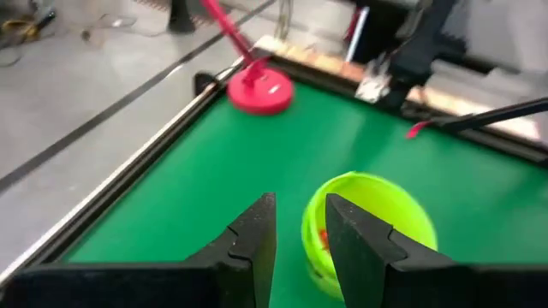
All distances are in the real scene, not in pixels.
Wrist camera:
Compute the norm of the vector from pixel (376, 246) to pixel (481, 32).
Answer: 1.192 meters
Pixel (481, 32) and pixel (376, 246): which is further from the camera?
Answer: pixel (481, 32)
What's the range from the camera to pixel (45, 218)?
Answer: 1.237 meters
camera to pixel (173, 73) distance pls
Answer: 2.104 meters
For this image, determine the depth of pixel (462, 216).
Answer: 0.481 meters
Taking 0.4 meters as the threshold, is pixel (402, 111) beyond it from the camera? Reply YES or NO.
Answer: YES
